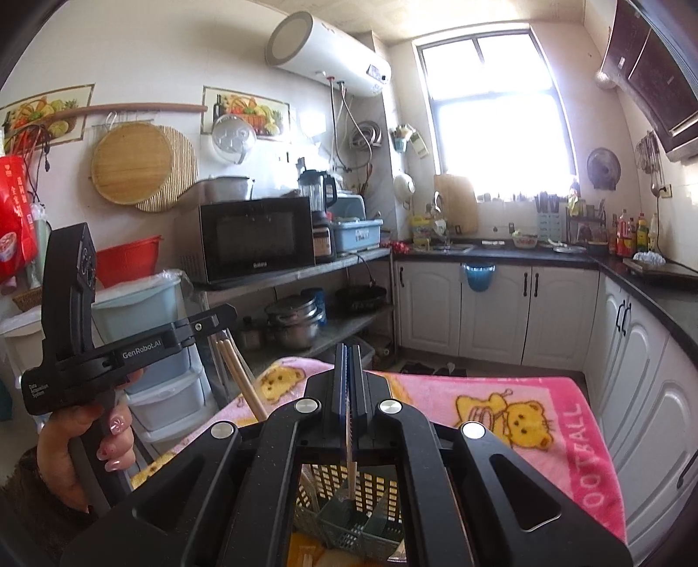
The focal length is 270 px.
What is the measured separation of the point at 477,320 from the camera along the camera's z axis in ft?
4.617

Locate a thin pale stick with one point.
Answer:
(350, 473)

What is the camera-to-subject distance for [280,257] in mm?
905

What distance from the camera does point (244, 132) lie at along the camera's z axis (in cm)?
108.4

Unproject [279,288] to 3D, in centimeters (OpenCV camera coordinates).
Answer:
(-36.5, 1.0, 144.4)

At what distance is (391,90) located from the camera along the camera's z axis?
1758mm

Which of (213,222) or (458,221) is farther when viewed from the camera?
(458,221)

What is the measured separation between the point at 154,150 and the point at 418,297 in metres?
1.625

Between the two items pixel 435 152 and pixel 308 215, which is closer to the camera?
pixel 308 215

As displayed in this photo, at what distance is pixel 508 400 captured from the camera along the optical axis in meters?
0.458

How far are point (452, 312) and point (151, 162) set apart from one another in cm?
172.9

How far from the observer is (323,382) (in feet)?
0.318

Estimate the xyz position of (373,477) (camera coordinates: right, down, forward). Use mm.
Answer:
(30, 208, 237)

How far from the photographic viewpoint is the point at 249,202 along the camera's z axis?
2.686 ft

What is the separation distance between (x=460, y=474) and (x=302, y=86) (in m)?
1.973

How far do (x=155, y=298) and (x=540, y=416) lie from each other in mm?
1003

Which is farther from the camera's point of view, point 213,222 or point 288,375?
point 213,222

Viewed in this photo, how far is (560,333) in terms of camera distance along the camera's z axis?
109.9 centimetres
